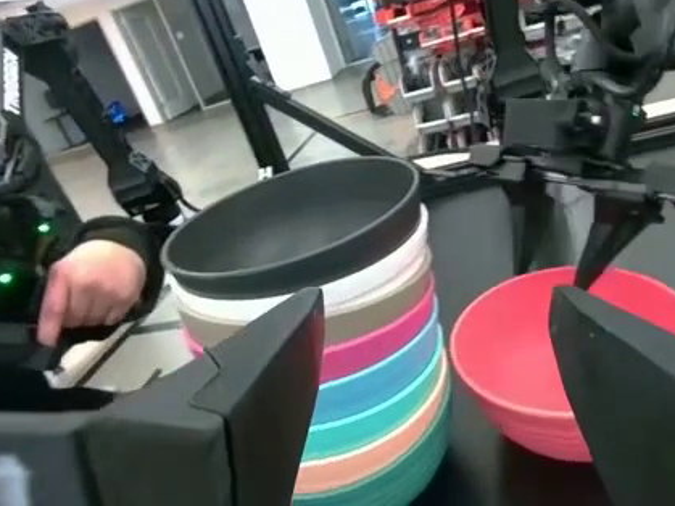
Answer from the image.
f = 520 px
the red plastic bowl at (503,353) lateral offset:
7.3 cm to the right
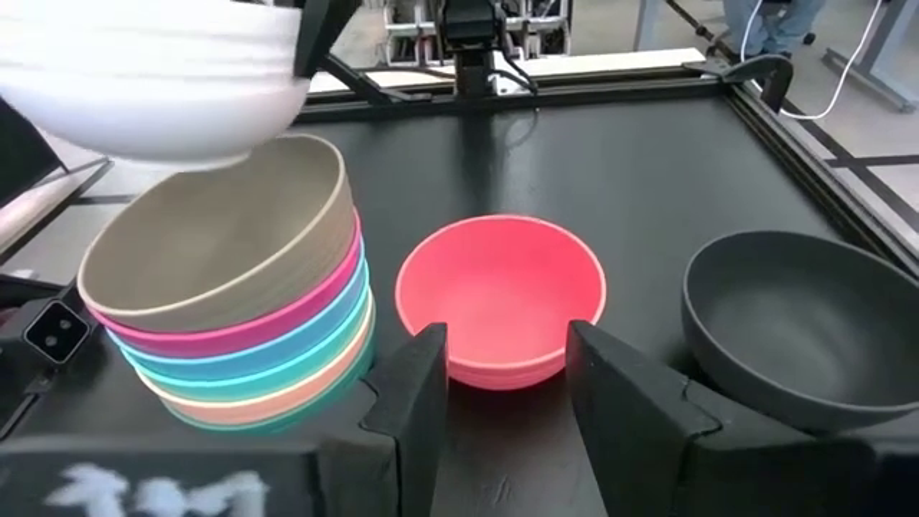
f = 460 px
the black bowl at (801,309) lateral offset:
24.4 cm to the right
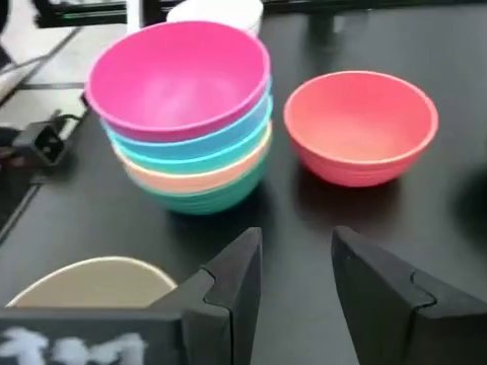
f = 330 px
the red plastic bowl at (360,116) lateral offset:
10.4 cm to the right
